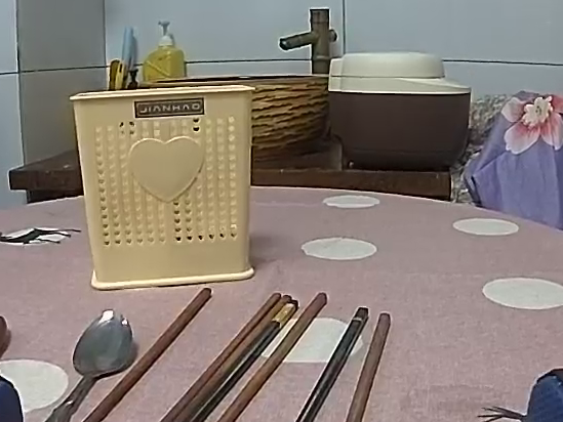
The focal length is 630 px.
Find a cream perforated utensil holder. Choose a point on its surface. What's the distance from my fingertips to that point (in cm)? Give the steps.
Where the fingertips would meet: pixel (279, 370), depth ≈ 12.9 cm
Cream perforated utensil holder: pixel (166, 153), depth ≈ 47.0 cm
Ahead = object depth - fingertip depth = 47.0 - 12.9 = 34.1 cm
Right of the fingertips ≈ -8.2 cm
Down from the fingertips ≈ -6.9 cm
Distance = √(ahead² + right² + down²) = √(34.1² + (-8.2)² + (-6.9)²) = 35.7 cm
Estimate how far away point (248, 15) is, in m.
1.422
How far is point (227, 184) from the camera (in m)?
0.487
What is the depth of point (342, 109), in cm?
98.5
